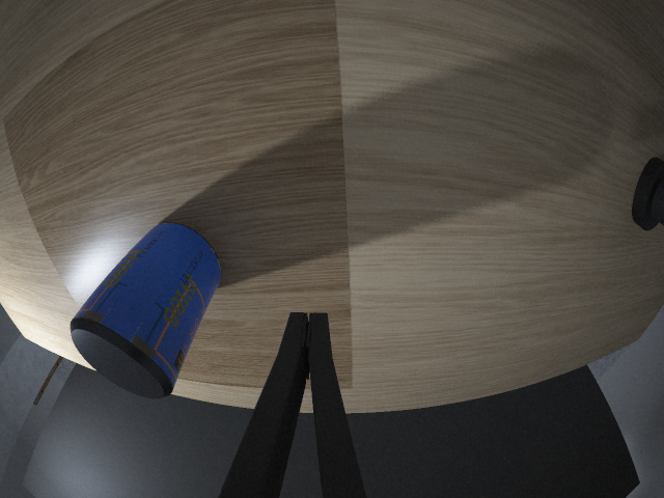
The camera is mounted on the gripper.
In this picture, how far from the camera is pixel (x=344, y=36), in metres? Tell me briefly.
About 0.118 meters from the camera.

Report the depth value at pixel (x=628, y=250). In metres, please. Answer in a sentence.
That's 0.196 meters.

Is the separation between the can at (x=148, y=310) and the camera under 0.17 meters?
yes

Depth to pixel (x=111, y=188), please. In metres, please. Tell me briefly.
0.162 meters from the camera.

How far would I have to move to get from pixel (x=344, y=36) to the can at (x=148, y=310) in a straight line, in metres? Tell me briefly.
About 0.184 meters, straight-line.

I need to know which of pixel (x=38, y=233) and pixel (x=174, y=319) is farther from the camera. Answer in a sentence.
Pixel (x=38, y=233) sits farther back.

